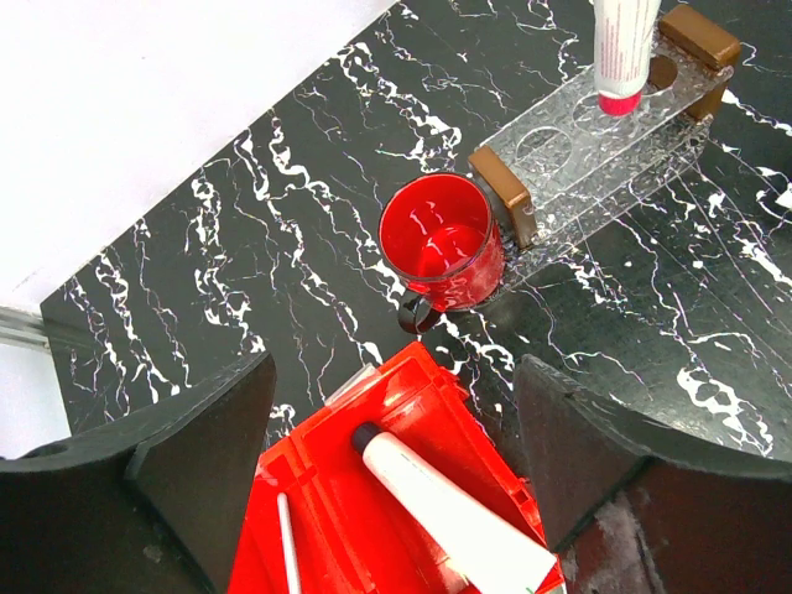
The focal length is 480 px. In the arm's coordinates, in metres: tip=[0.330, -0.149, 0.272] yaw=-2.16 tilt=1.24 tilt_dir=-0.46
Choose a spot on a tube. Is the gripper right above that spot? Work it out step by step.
Tube: pixel (625, 21)
Where the gripper would land: (507, 434)
Offset right in the picture ≈ 0.100 m
Offset up in the picture ≈ 0.197 m
Picture right, in the arm's axes = (cos(yaw), sin(yaw)) = (cos(-2.16), sin(-2.16)) = (-0.556, -0.831)
Picture up, in the arm's axes = (-sin(yaw), cos(yaw)) = (0.831, -0.556)
Move = offset right × picture right + offset up × picture up = 0.100 × (-0.556, -0.831) + 0.197 × (0.831, -0.556) = (0.108, -0.193) m
Target = tip + move = (0.330, -0.149) + (0.108, -0.193) = (0.438, -0.342) m
Length of the move = √(0.108² + (-0.193)²) = 0.221 m
Lined up (within 0.02 m)? 0.221 ≥ 0.02, so no
